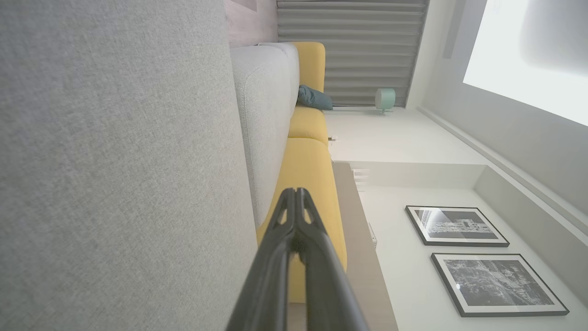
**Question:** I need to know: is the point at (x=400, y=145) over 4.6 m from the camera?
A: No B: Yes
**Answer:** A

**Question:** distance camera the point at (x=453, y=239)
A: 2.94 m B: 1.55 m C: 5.57 m
**Answer:** B

**Question:** How far from the camera would you say the point at (x=405, y=42) is?
A: 6.68 m B: 3.06 m C: 9.87 m D: 4.52 m
**Answer:** B

**Question:** How far is the point at (x=212, y=133) from me, looking through this camera?
A: 0.44 m B: 0.28 m C: 0.17 m
**Answer:** B

**Question:** Is the point at (x=71, y=282) or the point at (x=491, y=275) the nearer one?
A: the point at (x=71, y=282) B: the point at (x=491, y=275)
**Answer:** A

**Question:** What depth would a depth sensor at the camera report for the point at (x=434, y=263)?
A: 0.71 m B: 1.41 m C: 0.18 m D: 0.36 m
**Answer:** B

